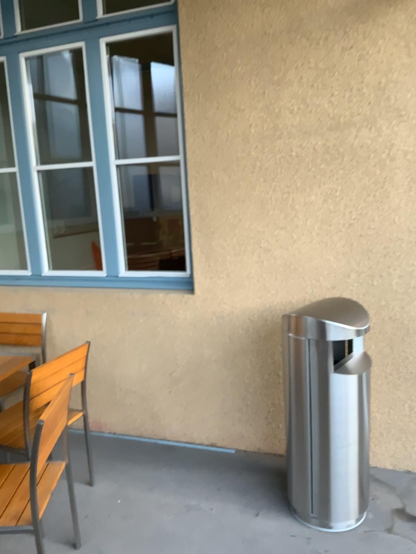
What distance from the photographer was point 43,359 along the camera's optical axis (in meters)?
3.26

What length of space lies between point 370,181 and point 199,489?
6.16 feet

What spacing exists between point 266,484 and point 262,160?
178cm

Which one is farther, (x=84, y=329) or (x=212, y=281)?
(x=84, y=329)

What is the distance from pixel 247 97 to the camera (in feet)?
8.25

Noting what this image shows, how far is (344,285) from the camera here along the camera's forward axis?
253 centimetres

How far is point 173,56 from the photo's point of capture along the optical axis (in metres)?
2.65

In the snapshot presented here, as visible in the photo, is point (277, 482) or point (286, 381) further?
point (277, 482)

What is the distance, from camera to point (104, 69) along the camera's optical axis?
116 inches

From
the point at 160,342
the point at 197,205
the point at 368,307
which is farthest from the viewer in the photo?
the point at 160,342

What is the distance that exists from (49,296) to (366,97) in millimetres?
2324

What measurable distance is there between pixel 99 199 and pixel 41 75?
2.13 metres

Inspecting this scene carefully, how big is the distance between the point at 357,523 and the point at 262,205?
1.67m

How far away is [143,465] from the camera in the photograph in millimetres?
2797

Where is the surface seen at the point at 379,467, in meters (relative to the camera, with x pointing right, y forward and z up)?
(0.97, 2.63, -1.11)

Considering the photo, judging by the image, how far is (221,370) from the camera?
2.86 meters

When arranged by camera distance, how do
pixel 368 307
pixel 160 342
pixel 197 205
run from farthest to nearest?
1. pixel 160 342
2. pixel 197 205
3. pixel 368 307

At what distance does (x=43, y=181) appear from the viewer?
461 cm

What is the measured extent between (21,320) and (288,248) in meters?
1.94

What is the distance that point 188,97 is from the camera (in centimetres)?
265

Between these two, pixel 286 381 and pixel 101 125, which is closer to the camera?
pixel 286 381

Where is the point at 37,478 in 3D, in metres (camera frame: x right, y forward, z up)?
(-0.66, 1.80, -0.81)

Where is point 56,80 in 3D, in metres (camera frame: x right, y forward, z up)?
(-1.46, 4.49, 1.85)
